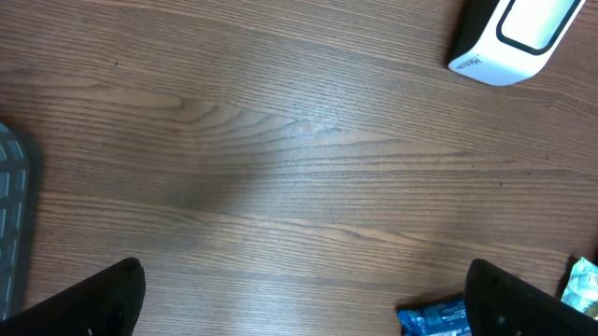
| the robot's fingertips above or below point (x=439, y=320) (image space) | above |
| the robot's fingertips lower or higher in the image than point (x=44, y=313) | higher |
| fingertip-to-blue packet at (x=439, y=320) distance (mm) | 400 |
